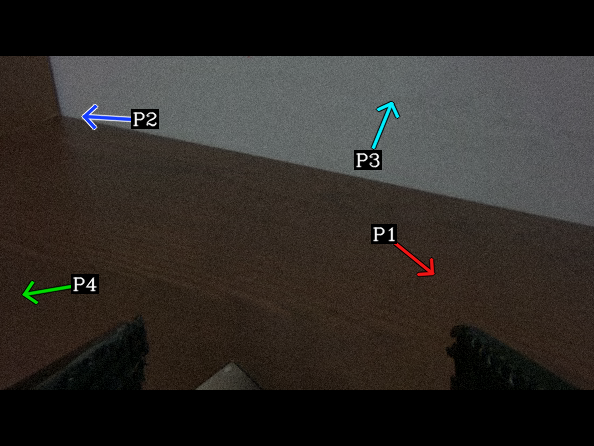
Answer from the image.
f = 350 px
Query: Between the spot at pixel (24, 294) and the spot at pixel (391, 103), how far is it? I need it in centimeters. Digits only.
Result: 51
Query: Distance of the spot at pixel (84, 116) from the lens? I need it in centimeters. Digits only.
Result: 63
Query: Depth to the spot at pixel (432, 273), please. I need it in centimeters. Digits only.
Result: 40
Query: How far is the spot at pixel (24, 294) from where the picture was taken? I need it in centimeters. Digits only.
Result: 29
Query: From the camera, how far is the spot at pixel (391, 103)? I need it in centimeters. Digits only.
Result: 54
